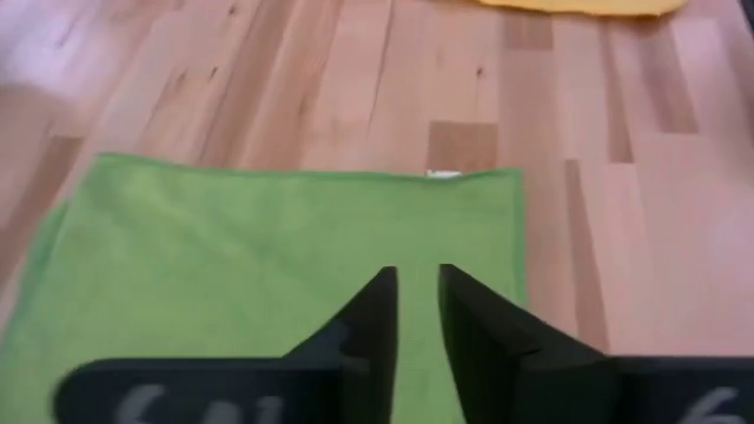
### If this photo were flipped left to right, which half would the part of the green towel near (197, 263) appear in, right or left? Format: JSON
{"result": "right"}

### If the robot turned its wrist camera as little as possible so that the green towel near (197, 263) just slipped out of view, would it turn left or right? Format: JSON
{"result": "right"}

